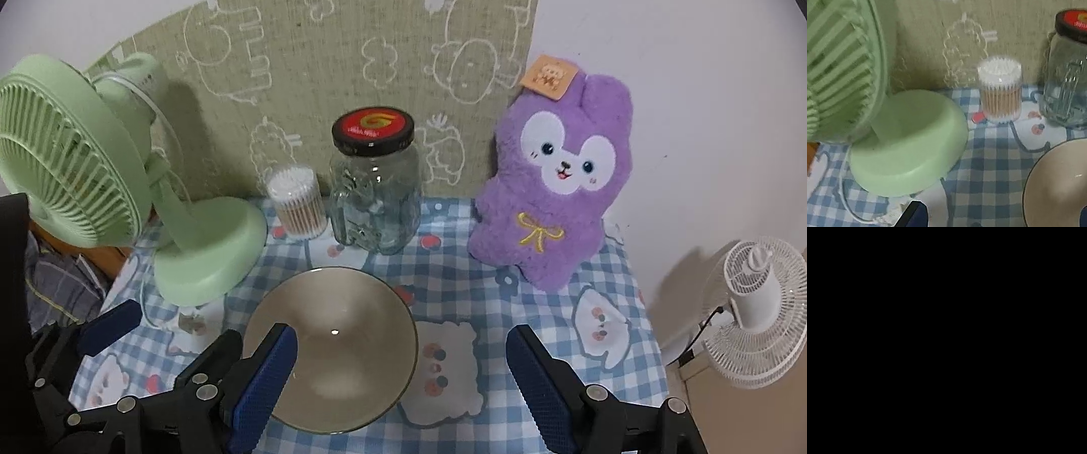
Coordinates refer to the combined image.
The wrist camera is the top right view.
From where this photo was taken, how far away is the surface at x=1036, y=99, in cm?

Approximately 32.3 cm

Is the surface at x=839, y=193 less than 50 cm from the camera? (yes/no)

Yes

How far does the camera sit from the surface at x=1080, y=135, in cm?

Approximately 26.4 cm

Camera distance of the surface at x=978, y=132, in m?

Approximately 0.301 m

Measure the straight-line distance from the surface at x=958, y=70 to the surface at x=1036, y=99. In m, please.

Approximately 0.124 m

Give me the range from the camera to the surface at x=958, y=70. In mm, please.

Approximately 352 mm

